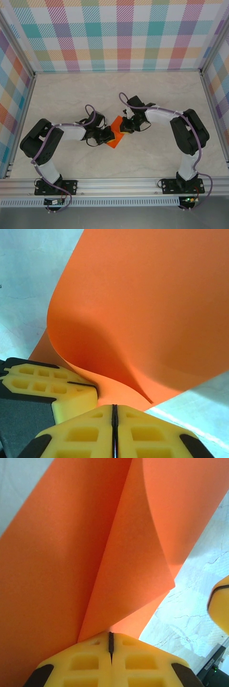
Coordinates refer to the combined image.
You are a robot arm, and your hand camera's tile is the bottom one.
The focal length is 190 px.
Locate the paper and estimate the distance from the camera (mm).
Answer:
(55,577), 59 mm

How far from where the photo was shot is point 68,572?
0.204 feet

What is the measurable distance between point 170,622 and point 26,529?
13.1cm

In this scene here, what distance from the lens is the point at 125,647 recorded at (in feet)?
0.245

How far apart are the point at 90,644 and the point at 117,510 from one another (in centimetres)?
5.4

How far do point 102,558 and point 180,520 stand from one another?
54 millimetres

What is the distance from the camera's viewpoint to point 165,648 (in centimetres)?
16.6

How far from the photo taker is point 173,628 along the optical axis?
16.0cm

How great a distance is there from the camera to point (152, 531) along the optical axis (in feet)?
0.266

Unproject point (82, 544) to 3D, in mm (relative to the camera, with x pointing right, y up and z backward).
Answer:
(-11, 9, -62)

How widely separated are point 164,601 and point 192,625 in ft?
0.323

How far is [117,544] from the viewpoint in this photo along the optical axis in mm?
71

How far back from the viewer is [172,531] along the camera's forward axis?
0.322ft

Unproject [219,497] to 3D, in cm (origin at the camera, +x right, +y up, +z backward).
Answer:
(7.1, 5.0, -12.6)

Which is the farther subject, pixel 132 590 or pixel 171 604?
pixel 171 604

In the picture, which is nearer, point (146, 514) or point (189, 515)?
point (146, 514)

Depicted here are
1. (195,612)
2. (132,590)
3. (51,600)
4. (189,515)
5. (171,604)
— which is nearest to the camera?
(51,600)

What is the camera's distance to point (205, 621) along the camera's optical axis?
237mm
